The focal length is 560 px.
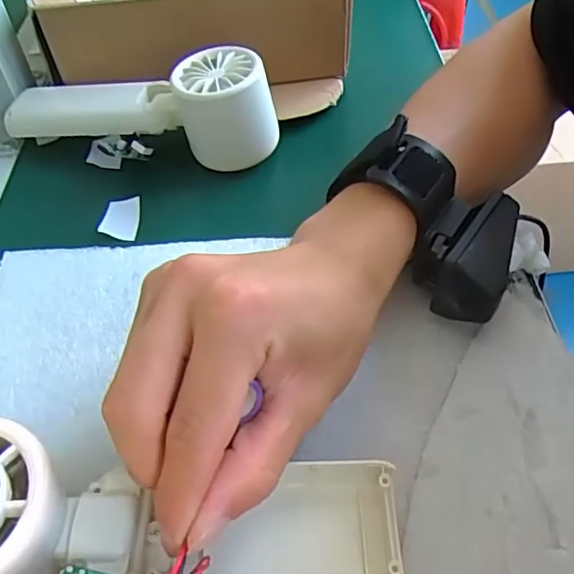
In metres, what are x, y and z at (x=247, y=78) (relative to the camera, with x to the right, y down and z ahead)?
(-0.022, -0.116, 0.309)

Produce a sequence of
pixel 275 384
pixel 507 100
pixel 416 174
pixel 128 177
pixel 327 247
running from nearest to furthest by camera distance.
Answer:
pixel 275 384
pixel 327 247
pixel 416 174
pixel 507 100
pixel 128 177

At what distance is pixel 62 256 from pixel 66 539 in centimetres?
15.2

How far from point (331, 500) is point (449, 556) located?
0.155ft

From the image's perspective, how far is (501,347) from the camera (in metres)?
0.25

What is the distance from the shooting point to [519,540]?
206mm

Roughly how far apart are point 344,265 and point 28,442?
0.404 ft

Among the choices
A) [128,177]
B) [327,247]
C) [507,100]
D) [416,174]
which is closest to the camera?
[327,247]

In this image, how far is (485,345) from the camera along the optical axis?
25.5 centimetres

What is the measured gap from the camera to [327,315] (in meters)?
0.19

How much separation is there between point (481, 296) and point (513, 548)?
98 mm

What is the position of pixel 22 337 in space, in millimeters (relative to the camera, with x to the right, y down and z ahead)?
(-122, 23, 269)

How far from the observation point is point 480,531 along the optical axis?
209 mm

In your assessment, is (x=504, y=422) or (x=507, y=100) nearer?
(x=504, y=422)

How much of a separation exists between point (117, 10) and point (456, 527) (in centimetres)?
34.2

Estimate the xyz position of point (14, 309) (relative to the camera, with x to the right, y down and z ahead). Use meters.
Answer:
(-0.130, 0.010, 0.279)

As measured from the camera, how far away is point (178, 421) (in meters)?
0.17

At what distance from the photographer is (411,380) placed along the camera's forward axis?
0.25m

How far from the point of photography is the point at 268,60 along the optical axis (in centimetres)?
38.3

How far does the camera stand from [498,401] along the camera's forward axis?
238 millimetres

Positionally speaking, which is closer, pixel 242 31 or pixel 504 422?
pixel 504 422

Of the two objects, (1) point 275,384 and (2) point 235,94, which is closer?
(1) point 275,384

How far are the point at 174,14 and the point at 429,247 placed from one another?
8.91 inches
